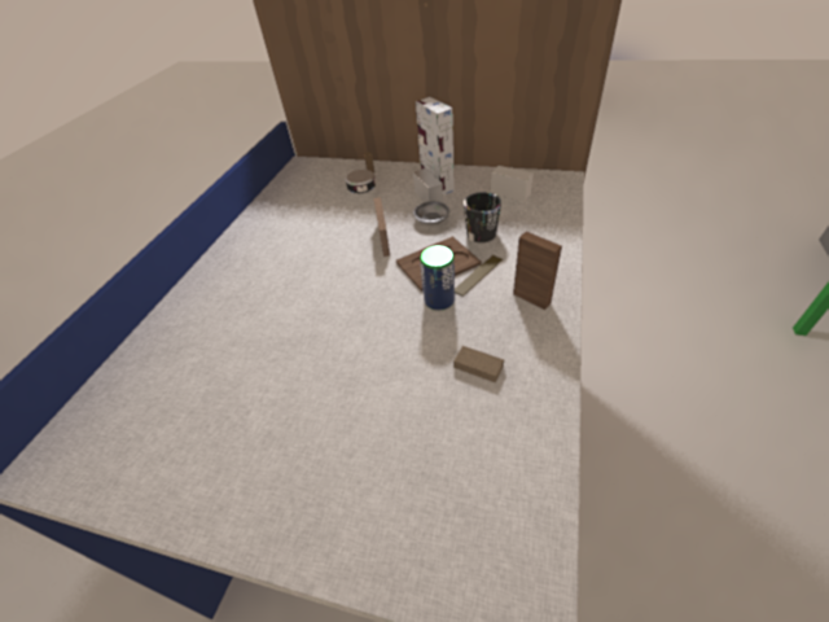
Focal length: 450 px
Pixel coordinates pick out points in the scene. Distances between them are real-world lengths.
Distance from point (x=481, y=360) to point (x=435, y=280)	7.0in
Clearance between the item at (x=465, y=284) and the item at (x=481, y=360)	6.0in
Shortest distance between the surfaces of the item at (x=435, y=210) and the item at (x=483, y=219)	2.2in
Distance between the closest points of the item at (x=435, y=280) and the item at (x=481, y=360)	4.5in
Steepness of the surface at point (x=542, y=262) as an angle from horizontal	90 degrees
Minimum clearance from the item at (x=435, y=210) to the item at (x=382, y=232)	3.0in
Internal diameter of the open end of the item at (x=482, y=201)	3.1in
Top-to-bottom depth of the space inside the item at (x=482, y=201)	3.5in
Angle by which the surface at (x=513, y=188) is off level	90 degrees
